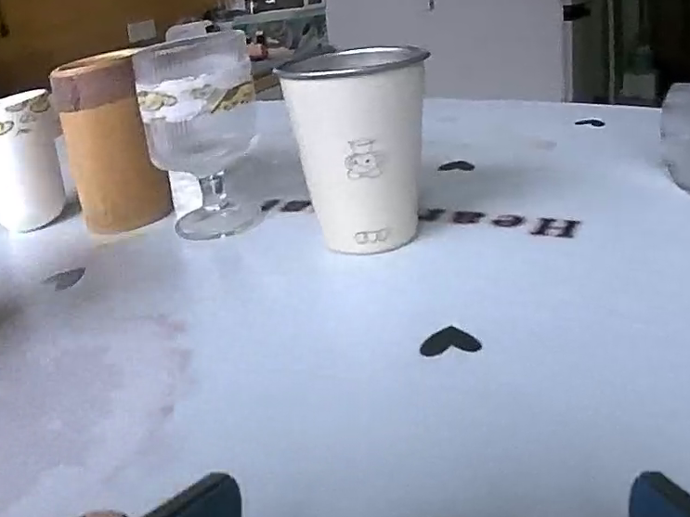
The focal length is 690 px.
To give the brown-sleeved cup near (119, 187) more sideways clearance from the white printed cup near (351, 103), which way should the brown-sleeved cup near (119, 187) be slid in the image, right or left? left
Sweeping your gaze up the frame from its lower edge, which would you notice first, the brown-sleeved cup near (119, 187) or the white printed cup near (351, 103)? the brown-sleeved cup
If image x increased to the left instead, would the x of the brown-sleeved cup near (119, 187) minus the x of the white printed cup near (351, 103) be negative or positive? positive
If objects were handed over in order from the top of the image to the bottom, which of the white printed cup near (351, 103) or the brown-sleeved cup near (119, 187) would be handed over last? the brown-sleeved cup
